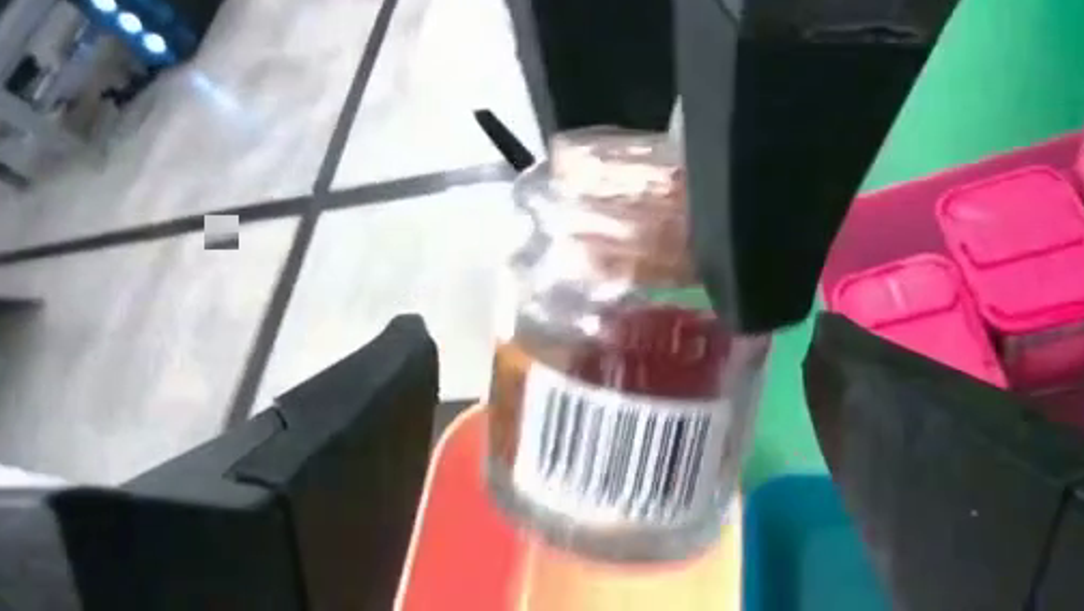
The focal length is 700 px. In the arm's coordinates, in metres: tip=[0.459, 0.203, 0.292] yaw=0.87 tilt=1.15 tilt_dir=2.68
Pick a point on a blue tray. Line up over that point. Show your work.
Blue tray: at (809, 571)
Spot straight below the gripper: (619, 354)
Error right in the image ≈ -0.024 m (as if seen from straight overhead; perspective puts the point's pixel right of the landing spot)
Error up in the image ≈ 0.042 m (as if seen from straight overhead; perspective puts the point's pixel below the landing spot)
Image right, in the arm's axes = (cos(yaw), sin(yaw)) = (cos(0.87), sin(0.87)) = (0.645, 0.764)
Image up, in the arm's axes = (-sin(yaw), cos(yaw)) = (-0.764, 0.645)
Move = error right × image right + error up × image up = -0.024 × (0.645, 0.764) + 0.042 × (-0.764, 0.645) = (-0.048, 0.009) m
New position = tip + move = (0.459, 0.203) + (-0.048, 0.009) = (0.411, 0.212) m
Length of the move = √((-0.048)² + 0.009²) = 0.049 m
Lined up already (within 0.02 m)? 0.049 ≥ 0.02, so no
